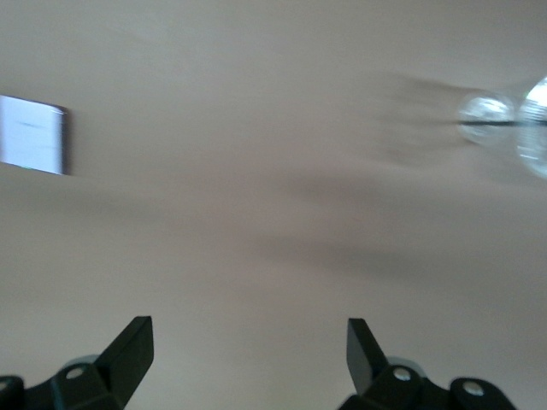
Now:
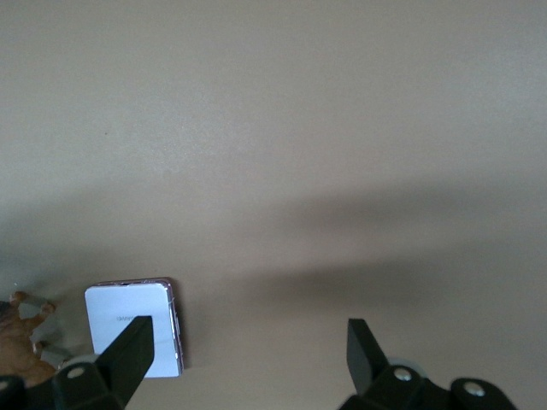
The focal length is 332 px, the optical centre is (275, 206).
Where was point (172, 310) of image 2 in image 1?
[59, 128]
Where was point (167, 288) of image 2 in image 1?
[58, 112]
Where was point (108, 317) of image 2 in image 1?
[13, 119]
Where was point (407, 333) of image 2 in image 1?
[212, 194]
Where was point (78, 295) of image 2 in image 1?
out of view
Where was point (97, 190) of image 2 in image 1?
[19, 25]
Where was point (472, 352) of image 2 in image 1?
[249, 218]
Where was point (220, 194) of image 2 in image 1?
[110, 60]
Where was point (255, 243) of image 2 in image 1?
[127, 103]
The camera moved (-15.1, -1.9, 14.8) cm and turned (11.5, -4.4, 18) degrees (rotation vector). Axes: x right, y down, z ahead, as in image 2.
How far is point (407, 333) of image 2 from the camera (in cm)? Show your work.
Match in image 1: (212, 194)
Lens distortion: small
Without the rotation = (212, 194) rotated by (-11.5, 4.4, -18) degrees = (247, 276)
Disparity in x = 247 - 407 = -160 px
Pixels from centre = 247 - 275 = -28 px
Depth = (focal length * move right - pixels from centre * move ahead) / disparity = (332 * (-15.1) - (-28) * 14.8) / (-160) = (-5013.2 - (-414.4)) / (-160) = -4598.8 / (-160) = 28.7 cm
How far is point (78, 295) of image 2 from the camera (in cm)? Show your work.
Match in image 1: out of view, so can't triangulate
Estimated depth: about 29.5 cm
